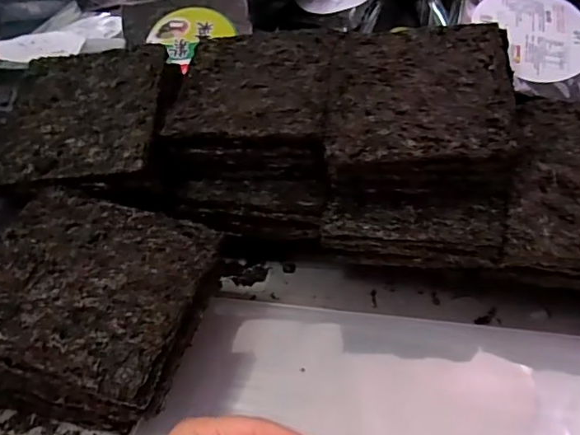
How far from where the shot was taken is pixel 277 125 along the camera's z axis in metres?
0.54

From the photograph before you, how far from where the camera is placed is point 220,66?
63.8cm

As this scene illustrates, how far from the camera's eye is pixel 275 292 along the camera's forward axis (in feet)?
2.03

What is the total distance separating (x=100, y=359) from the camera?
42.3cm

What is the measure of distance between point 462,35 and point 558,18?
19.0 cm

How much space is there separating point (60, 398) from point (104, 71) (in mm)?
383

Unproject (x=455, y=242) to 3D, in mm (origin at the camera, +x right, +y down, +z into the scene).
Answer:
(162, 25, 507)

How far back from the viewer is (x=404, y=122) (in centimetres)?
50.8

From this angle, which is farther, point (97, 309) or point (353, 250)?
point (353, 250)

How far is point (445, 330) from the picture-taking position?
1.837 ft

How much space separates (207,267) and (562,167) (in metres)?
0.37

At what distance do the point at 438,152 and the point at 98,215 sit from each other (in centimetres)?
34.1

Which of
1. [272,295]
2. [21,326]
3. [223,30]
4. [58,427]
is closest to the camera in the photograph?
[21,326]

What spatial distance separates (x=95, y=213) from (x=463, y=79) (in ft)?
1.31

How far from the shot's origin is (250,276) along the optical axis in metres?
0.64

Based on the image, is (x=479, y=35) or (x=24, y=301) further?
(x=479, y=35)

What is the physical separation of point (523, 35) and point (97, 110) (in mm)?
527

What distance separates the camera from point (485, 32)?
1.849 ft

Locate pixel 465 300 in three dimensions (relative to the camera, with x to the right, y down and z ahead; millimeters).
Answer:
(197, 93, 576)

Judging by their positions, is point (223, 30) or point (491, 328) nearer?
point (491, 328)

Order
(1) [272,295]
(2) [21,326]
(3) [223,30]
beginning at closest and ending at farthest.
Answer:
(2) [21,326]
(1) [272,295]
(3) [223,30]

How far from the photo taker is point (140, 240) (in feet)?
1.68

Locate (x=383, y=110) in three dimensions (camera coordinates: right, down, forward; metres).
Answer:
(0.094, -0.107, 0.521)
